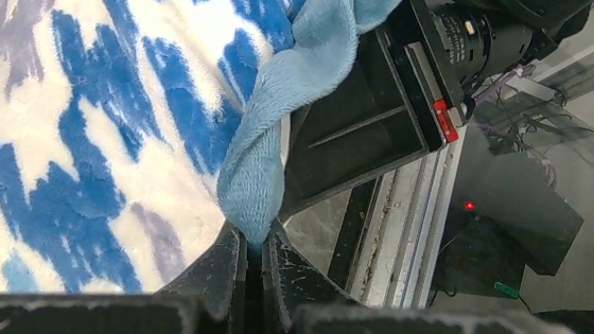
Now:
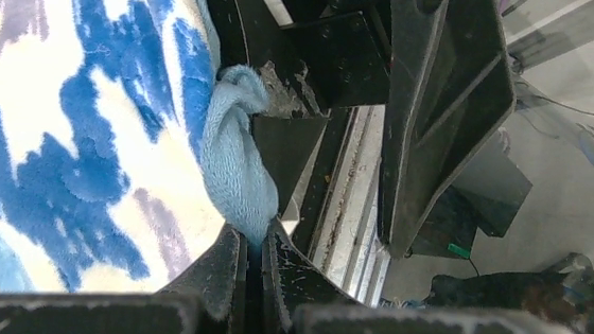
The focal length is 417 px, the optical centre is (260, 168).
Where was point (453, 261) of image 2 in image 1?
[502, 300]
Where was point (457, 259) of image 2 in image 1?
[506, 298]
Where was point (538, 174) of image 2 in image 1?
[590, 208]
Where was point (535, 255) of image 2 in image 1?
out of view
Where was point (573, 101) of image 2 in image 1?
out of view
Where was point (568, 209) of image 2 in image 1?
out of view
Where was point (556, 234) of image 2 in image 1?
out of view
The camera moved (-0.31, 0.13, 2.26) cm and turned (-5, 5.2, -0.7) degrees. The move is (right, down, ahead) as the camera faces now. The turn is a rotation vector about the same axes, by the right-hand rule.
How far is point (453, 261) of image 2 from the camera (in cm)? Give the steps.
Match in image 1: (502, 300)
Lens distortion: small
Without the rotation = (502, 300) rotated by (5, -5.2, 0.7) degrees = (448, 258)
Shift in x = 448 - 453 = -5 px, too small to triangulate
Estimated depth ≈ 103.2 cm
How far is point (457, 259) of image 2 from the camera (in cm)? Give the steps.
Match in image 1: (506, 298)
Lens distortion: small
Without the rotation = (506, 298) rotated by (5, -5.2, 0.7) degrees = (451, 257)
Shift in x = 451 - 457 = -6 px, too small to triangulate
Estimated depth ≈ 102.2 cm
